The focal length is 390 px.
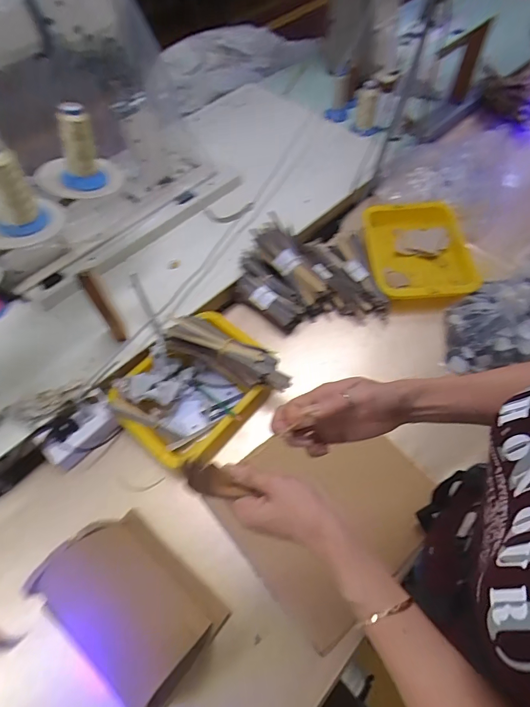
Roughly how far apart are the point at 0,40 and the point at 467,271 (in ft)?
3.001

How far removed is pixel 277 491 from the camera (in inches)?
14.08

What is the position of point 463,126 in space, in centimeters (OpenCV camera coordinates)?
(51.7, -59.0, 102.4)

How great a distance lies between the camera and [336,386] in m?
0.369

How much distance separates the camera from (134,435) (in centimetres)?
65.1

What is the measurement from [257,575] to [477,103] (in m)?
1.216

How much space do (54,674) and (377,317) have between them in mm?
741

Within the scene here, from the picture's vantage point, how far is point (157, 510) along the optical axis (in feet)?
2.027

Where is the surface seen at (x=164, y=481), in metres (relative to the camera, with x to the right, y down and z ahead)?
(-0.161, 0.206, 0.632)

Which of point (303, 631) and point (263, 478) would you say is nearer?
point (263, 478)

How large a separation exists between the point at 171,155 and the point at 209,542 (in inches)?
34.29

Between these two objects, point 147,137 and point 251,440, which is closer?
point 251,440

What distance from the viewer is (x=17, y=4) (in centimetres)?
60.6

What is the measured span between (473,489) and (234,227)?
687 mm

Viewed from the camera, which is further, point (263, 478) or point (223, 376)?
point (223, 376)

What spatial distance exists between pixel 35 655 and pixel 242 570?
29.4 centimetres

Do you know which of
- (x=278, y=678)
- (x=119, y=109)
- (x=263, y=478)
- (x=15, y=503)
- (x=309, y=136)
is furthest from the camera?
(x=309, y=136)

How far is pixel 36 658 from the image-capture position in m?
0.528

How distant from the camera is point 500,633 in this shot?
0.221 metres

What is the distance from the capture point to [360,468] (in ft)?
2.056

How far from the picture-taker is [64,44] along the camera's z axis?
27.24 inches

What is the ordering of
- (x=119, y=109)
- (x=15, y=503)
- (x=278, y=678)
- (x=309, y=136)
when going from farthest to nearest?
(x=309, y=136)
(x=119, y=109)
(x=15, y=503)
(x=278, y=678)

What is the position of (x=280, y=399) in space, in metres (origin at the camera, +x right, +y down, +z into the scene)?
(0.028, 0.082, 0.698)
